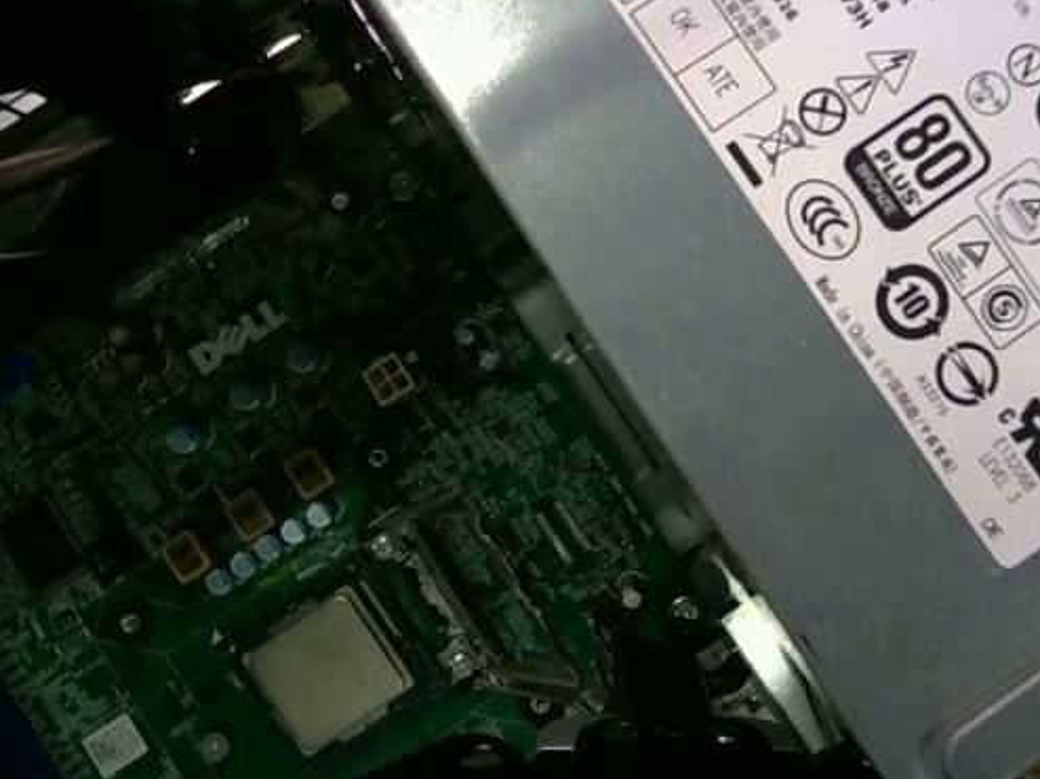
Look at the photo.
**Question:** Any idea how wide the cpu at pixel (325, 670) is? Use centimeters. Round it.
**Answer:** Roughly 3 cm.

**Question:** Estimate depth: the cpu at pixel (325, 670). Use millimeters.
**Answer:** 206 mm.

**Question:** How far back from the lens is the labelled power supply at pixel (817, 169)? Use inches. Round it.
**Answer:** The labelled power supply at pixel (817, 169) sits about 3 in away.

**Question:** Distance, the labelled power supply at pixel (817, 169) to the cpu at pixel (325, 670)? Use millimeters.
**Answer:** Approximately 186 mm.

